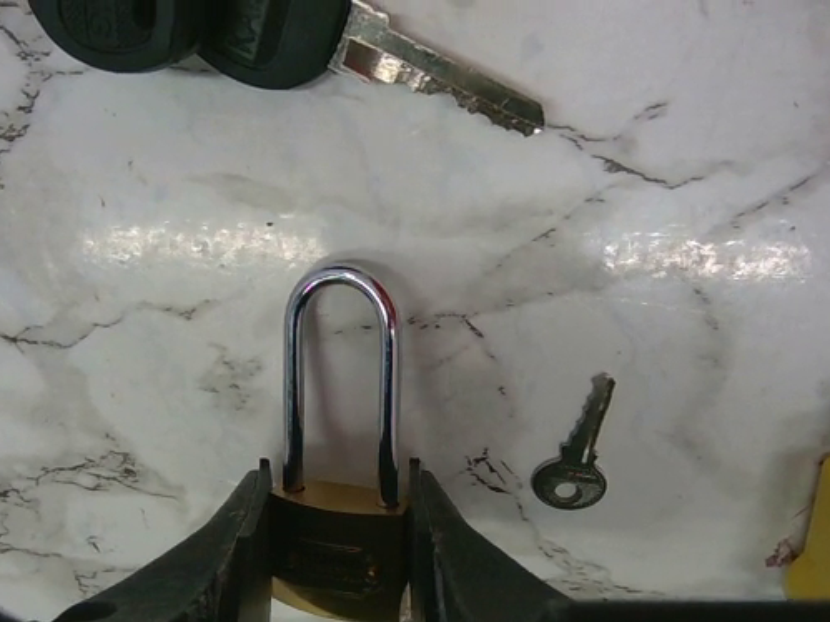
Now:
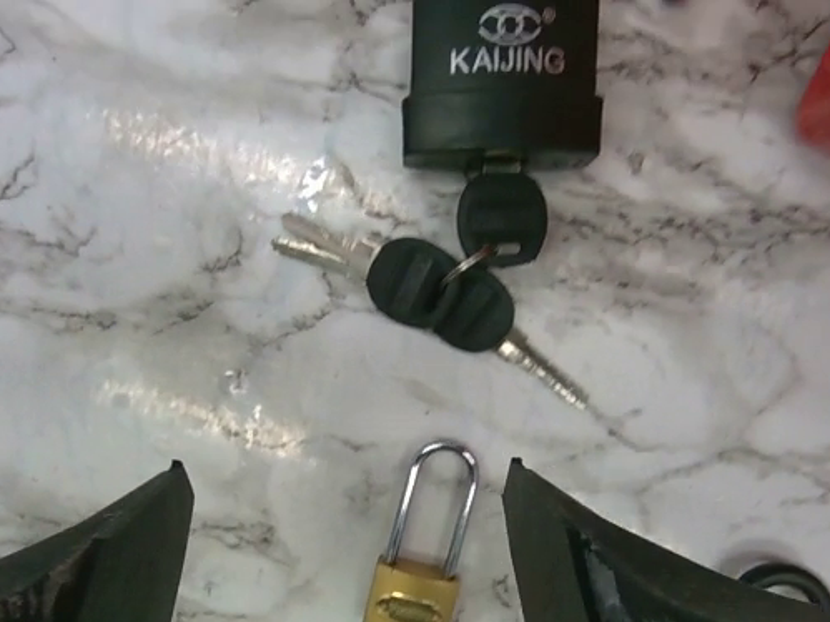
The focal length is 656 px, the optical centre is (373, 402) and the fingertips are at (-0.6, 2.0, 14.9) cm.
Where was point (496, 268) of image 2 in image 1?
out of view
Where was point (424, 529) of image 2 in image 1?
[338, 411]
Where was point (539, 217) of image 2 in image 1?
out of view
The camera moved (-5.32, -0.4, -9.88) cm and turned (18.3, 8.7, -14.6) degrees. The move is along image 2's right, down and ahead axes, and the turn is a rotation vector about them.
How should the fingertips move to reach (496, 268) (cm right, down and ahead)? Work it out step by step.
Match in image 1: out of view, so can't triangulate
Estimated depth ~ 19.8 cm
Right of the camera = (x - centre x) * depth / focal length = (496 - 373) * 19.8 / 656 = 3.7 cm
Down from the camera = (y - centre y) * depth / focal length = (268 - 402) * 19.8 / 656 = -4.0 cm
Offset = (right, down, depth) - fingertips = (3.7, -4.0, 19.8) - (-0.6, 2.0, 14.9) = (4.3, -6.0, 4.9) cm
Would closing now pinch that exact spot? no
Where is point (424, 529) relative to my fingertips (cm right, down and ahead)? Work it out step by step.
Match in image 1: (338, 411)
Lens distortion: small
Without the rotation = (338, 411) rotated by (-18.3, -8.7, 14.6) degrees = (203, 606)
Shift in x = 203 - 424 = -221 px
Pixels from centre = 203 - 373 = -170 px
Depth = (focal length * move right - pixels from centre * move ahead) / shift = (656 * (-5.32) - (-170) * (-9.88)) / (-221) = (-3489.92 - 1679.6) / (-221) = -5169.52 / (-221) = 23.4 cm
Right of the camera = (x - centre x) * depth / focal length = (424 - 373) * 23.4 / 656 = 1.8 cm
Down from the camera = (y - centre y) * depth / focal length = (529 - 402) * 23.4 / 656 = 4.5 cm
Offset = (right, down, depth) - fingertips = (1.8, 4.5, 23.4) - (-0.6, 2.0, 14.9) = (2.4, 2.5, 8.5) cm
Would closing now pinch that exact spot? no
